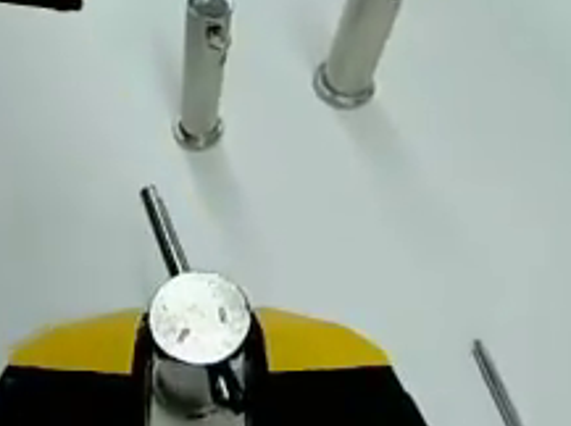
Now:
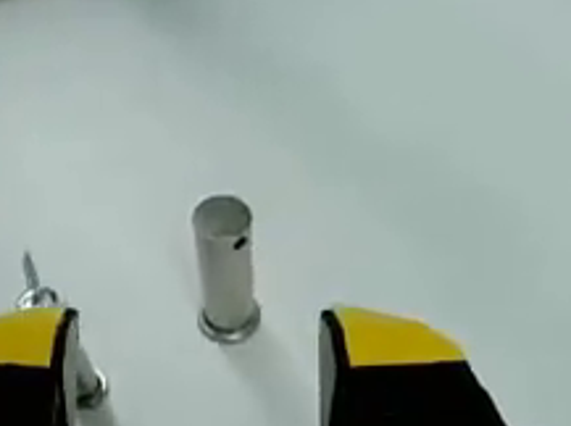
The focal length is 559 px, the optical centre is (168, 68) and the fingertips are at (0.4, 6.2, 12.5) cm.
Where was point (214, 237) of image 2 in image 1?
out of view
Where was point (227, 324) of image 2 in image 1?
[345, 87]
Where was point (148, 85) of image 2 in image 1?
out of view
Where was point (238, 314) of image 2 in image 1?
[361, 77]
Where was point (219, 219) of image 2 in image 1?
out of view
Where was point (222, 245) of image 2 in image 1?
out of view
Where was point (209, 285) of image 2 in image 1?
[345, 35]
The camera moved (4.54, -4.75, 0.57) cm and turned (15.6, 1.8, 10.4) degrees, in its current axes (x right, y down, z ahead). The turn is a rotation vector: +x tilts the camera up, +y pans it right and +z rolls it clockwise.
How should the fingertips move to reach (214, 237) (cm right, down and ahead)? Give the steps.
In image 1: out of view, so can't triangulate
Depth ≈ 17.5 cm
Right of the camera ≈ 1.5 cm
Down from the camera ≈ 5.5 cm
Offset = (right, down, depth) - fingertips = (1.5, 5.5, 17.5) - (0.4, 6.2, 12.5) = (1.1, -0.7, 5.0) cm
Would closing now pinch that exact spot? no
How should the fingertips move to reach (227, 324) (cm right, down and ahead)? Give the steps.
In image 1: (345, 87)
Lens distortion: significant, but it mostly cancels in the depth
Without the rotation = (345, 87) rotated by (-15.6, -1.8, -10.4) degrees = (347, 210)
Disparity in x = 347 - 227 = 120 px
Pixels from centre = 347 - 168 = 179 px
Depth = (focal length × move right - pixels from centre × move ahead) / disparity = (559 × 4.54 - 179 × 0.57) / 120 = (2537.86 - 102.03) / 120 = 2435.83 / 120 = 20.3 cm
Right of the camera ≈ 2.3 cm
Down from the camera ≈ 10.1 cm
Offset = (right, down, depth) - fingertips = (2.3, 10.1, 20.3) - (0.4, 6.2, 12.5) = (1.9, 3.9, 7.8) cm
Would closing now pinch that exact spot? no
